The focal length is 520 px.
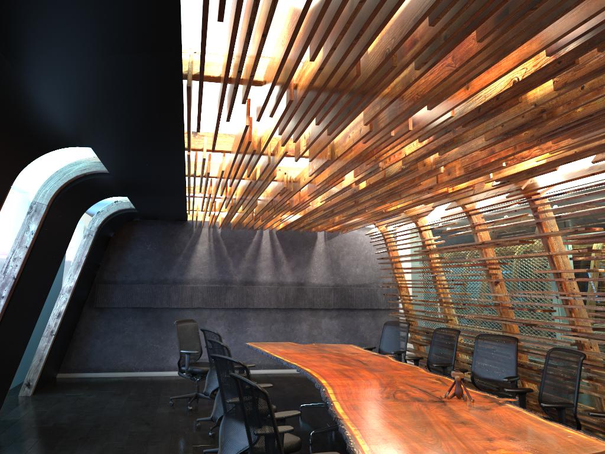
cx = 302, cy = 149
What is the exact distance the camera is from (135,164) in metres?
5.61

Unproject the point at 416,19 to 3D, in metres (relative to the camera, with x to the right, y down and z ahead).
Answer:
(0.49, -0.56, 2.24)

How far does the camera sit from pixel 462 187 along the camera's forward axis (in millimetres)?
5989

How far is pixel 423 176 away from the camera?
560 cm

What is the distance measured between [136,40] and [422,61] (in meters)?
1.50

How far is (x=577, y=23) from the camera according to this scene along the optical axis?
7.36ft

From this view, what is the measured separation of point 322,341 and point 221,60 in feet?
29.8

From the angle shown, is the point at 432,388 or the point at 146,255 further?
the point at 146,255

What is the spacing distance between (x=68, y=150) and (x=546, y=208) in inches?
244

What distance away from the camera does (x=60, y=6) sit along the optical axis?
2.42 meters

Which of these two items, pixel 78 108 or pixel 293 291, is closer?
pixel 78 108

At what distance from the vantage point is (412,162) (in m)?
4.89

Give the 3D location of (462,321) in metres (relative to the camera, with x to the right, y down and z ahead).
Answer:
(2.91, 3.15, 9.45)

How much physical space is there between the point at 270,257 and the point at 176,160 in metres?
6.33

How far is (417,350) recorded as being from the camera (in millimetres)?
9612

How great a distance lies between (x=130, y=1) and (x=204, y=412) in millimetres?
6758

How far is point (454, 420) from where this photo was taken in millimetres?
3952

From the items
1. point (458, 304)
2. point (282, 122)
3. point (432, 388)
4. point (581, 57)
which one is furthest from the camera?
point (458, 304)

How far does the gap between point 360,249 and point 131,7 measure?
1000 cm

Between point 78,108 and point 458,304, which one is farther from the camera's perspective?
point 458,304

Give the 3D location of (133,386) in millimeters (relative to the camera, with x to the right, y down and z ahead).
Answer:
(-2991, 4198, 9157)

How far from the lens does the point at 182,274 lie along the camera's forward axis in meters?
10.8

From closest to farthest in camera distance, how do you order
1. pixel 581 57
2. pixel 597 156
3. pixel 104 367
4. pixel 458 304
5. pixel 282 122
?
1. pixel 581 57
2. pixel 282 122
3. pixel 597 156
4. pixel 458 304
5. pixel 104 367
